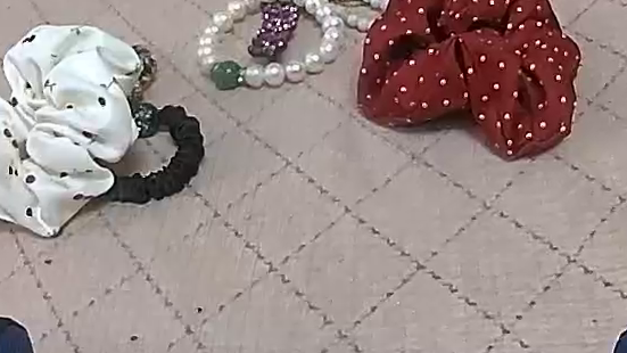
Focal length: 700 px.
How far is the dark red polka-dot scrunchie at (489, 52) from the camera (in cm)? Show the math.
True size ≈ 7.8 cm
Edge pixels: (365, 46), (575, 76)
Size in the image = √((575 - 365)² + (76 - 46)²) = 212 px
Depth = focal length × true size / size in the image = 700 × 7.8 / 212 = 25.8 cm
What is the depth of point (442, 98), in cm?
24.9
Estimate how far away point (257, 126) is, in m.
0.281
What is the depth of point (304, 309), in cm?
20.8
